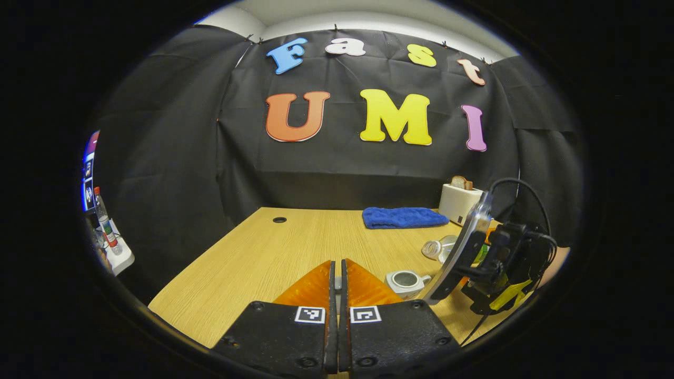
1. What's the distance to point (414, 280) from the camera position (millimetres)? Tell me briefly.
The depth of point (414, 280) is 203 millimetres.
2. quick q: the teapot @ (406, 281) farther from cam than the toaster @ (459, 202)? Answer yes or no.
no
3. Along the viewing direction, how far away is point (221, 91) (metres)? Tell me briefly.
Measured from the camera, point (221, 91) is 0.570 metres away.
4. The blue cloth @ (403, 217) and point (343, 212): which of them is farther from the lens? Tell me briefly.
Of the blue cloth @ (403, 217) and point (343, 212), the one farther from the camera is point (343, 212).
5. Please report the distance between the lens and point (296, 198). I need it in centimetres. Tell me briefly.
The distance between the lens and point (296, 198) is 72.7 centimetres.
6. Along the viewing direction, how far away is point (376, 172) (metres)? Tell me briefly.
The range from the camera to point (376, 172) is 0.693 metres.
